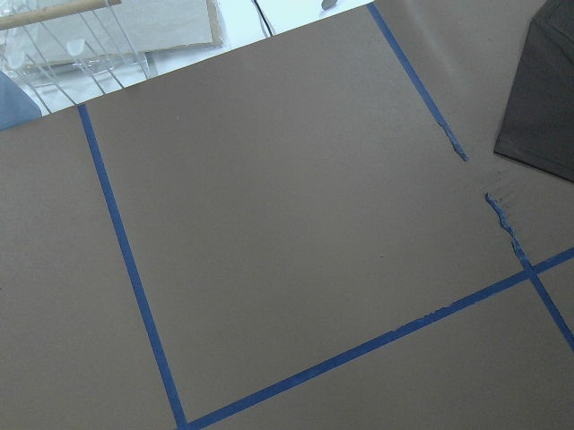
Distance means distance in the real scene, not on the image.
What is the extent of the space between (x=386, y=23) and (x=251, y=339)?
44.1 cm

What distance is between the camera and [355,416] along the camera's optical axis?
1.371ft

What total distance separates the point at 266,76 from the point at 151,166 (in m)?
0.18

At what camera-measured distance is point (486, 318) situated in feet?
1.46

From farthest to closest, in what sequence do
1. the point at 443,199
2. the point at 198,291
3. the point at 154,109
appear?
the point at 154,109
the point at 443,199
the point at 198,291

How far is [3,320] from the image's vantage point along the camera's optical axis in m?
0.44

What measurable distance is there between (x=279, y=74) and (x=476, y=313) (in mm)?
367

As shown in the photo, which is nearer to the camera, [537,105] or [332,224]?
[332,224]

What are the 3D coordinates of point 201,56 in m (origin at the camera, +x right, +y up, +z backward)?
(-0.135, 0.253, -0.656)

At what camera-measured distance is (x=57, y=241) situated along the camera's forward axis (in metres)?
0.47

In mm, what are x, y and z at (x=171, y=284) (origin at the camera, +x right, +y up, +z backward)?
(-126, -73, -456)

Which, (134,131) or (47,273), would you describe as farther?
(134,131)

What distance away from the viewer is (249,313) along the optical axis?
44.7cm

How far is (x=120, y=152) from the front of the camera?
1.647 ft

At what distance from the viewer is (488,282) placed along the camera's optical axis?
45.7 cm

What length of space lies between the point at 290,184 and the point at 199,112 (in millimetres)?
148

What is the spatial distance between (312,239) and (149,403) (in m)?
0.24

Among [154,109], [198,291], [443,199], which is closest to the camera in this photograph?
[198,291]

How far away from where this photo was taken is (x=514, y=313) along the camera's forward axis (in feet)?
1.47

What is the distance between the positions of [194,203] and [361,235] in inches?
7.71

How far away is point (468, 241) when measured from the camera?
0.47m

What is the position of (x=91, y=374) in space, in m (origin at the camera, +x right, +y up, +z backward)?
(-0.202, -0.161, -0.428)

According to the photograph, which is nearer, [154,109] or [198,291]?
[198,291]
